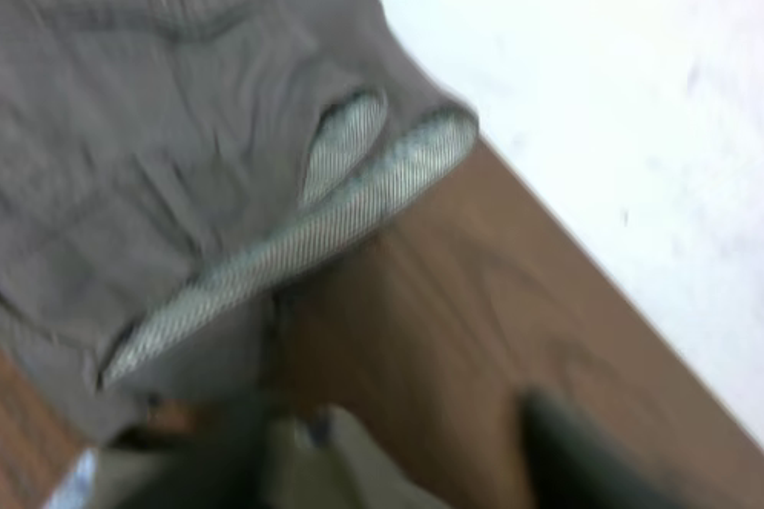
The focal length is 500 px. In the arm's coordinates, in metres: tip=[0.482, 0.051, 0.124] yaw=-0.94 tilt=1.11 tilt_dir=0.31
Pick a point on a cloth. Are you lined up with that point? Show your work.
Cloth: at (180, 120)
Spot straight below the gripper: (203, 475)
Error right in the image ≈ -0.049 m
Error up in the image ≈ 0.126 m
Image right, in the arm's axes = (cos(yaw), sin(yaw)) = (cos(-0.94), sin(-0.94)) = (0.590, -0.808)
Image up, in the arm's axes = (-sin(yaw), cos(yaw)) = (0.808, 0.590)
Move = error right · image right + error up · image up = -0.049 · (0.590, -0.808) + 0.126 · (0.808, 0.590) = (0.073, 0.114) m
Goal = tip + move = (0.482, 0.051) + (0.073, 0.114) = (0.555, 0.165) m
Distance to move = √(0.073² + 0.114²) = 0.135 m
Lined up (within 0.02 m)? 0.135 ≥ 0.02, so no
